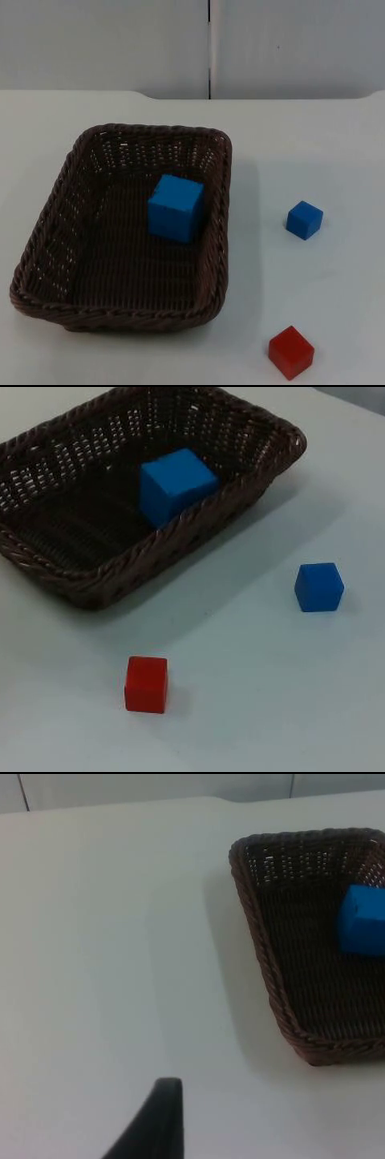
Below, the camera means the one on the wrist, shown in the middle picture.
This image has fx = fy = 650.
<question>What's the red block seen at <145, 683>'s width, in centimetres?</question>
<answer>~3.0 cm</answer>
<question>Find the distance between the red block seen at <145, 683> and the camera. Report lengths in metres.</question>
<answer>~0.461 m</answer>
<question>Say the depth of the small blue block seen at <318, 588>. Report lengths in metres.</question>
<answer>~0.528 m</answer>
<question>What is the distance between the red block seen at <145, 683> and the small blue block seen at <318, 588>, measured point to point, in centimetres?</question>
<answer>~17.1 cm</answer>
